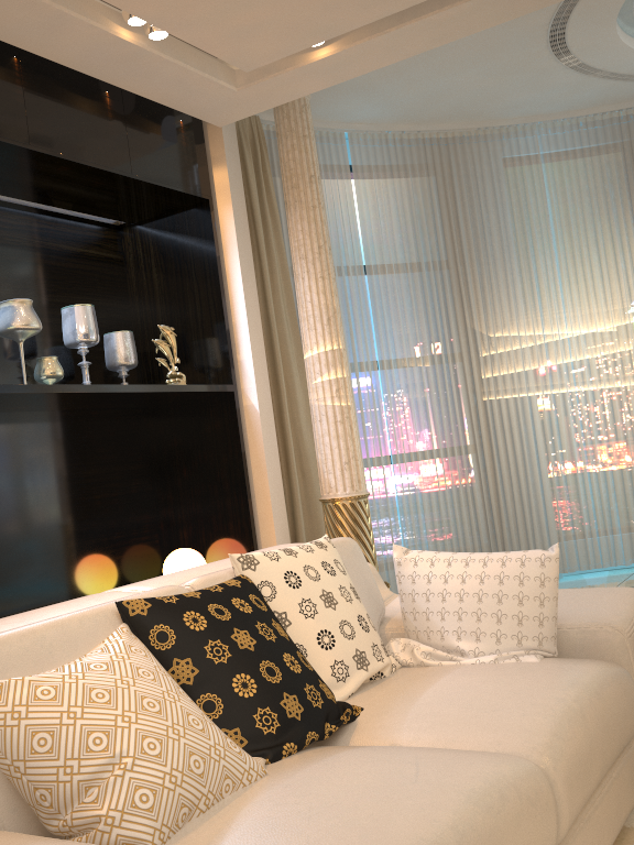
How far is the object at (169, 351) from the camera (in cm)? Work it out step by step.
Endpoints: (161, 324), (174, 384)
Actual span: about 28.6 cm
Span in pixels = sqrt((174 - 161)^2 + (384 - 324)^2) = 61 px
Focal length: about 980 px
Depth = focal length * actual span / span in pixels = 980 * 28.6 / 61 = 459.5 cm
